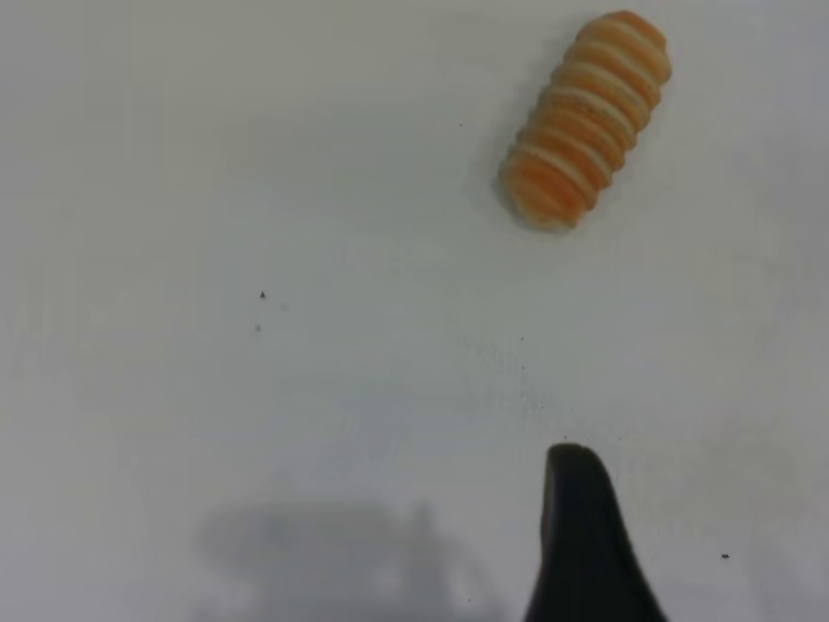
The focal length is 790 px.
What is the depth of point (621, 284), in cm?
48.7
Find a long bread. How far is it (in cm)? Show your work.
Position in the image: (586, 119)
Edge pixels: (540, 94), (632, 148)
Size in pixels = √((632 − 540)² + (148 − 94)²) = 107 px
Real size ≈ 6.5 cm
Distance from the camera = focal length × real size / size in pixels = 790 × 6.5 / 107 = 48.0 cm
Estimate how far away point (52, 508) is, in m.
0.429
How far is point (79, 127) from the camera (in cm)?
48.7
